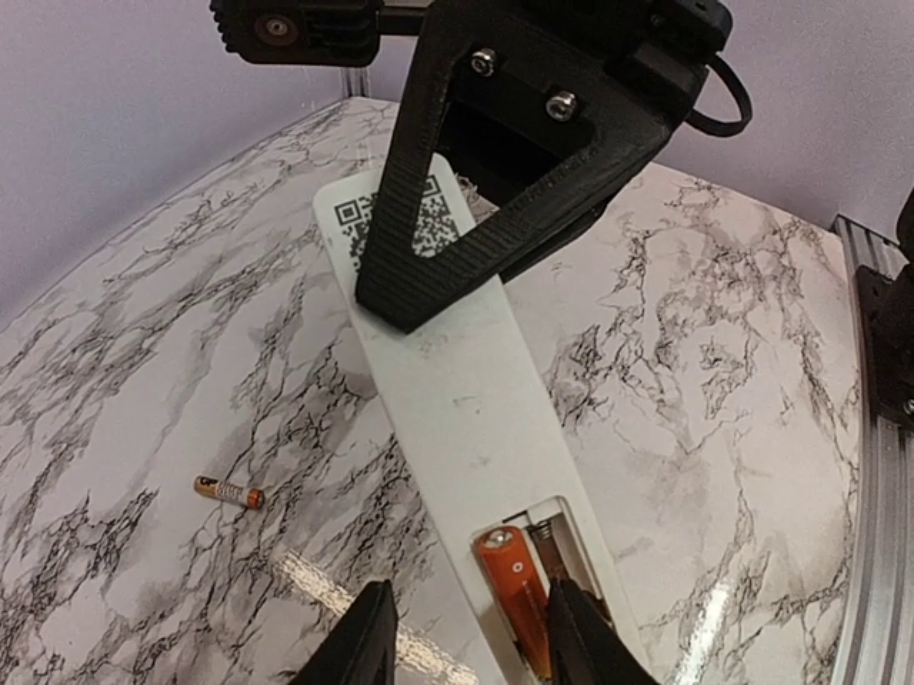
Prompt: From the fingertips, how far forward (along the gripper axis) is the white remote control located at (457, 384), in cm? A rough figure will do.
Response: 3 cm

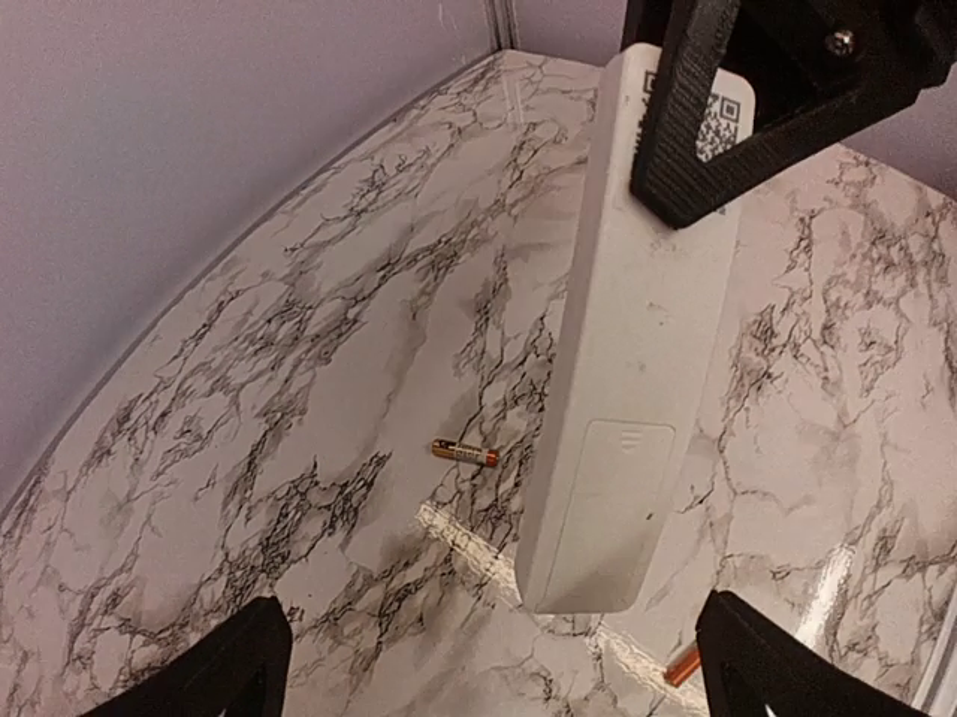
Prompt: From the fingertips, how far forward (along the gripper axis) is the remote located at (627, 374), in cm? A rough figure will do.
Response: 4 cm

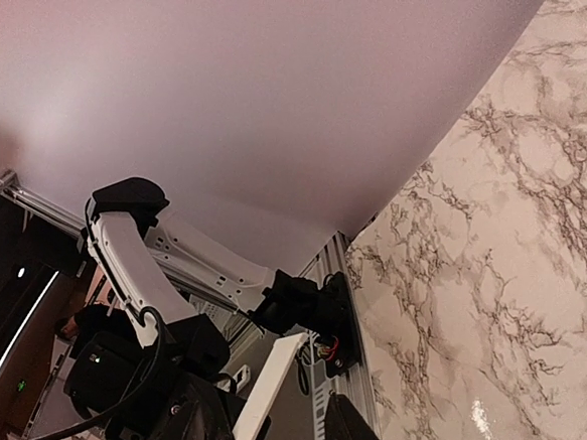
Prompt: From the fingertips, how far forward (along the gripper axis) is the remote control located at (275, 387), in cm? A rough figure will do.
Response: 3 cm

